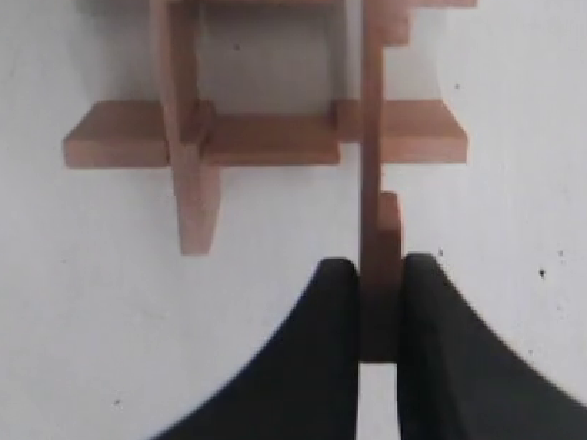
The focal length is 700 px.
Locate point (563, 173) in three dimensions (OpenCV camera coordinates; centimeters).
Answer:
(6.4, -1.1, 16.2)

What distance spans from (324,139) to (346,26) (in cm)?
2.5

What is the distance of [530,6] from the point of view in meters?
0.143

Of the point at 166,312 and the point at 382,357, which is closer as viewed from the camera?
the point at 382,357

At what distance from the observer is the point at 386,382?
0.616 ft

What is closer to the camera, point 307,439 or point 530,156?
point 307,439

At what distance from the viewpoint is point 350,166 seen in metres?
0.159

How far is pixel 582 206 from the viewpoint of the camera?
0.166 m

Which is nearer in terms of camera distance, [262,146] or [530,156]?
[262,146]

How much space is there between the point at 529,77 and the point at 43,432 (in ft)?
0.480

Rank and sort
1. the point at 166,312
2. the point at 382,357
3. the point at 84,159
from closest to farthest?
1. the point at 382,357
2. the point at 84,159
3. the point at 166,312

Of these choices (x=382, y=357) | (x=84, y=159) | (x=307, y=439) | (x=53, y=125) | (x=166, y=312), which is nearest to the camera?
(x=307, y=439)

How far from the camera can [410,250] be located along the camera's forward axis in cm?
17.0

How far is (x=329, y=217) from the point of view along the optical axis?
0.541 ft

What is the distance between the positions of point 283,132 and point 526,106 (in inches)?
2.20

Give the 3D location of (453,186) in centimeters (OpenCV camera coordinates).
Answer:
(3.7, -0.8, 16.2)

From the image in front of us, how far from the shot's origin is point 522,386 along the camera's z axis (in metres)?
0.076

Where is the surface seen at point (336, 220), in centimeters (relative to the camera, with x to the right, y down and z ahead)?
(1.0, 0.0, 16.5)

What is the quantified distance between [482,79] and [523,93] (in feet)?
0.034

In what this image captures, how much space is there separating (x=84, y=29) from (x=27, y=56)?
13mm

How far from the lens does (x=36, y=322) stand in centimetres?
17.4

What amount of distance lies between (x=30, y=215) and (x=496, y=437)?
12.5 cm

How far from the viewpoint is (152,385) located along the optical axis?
0.606ft
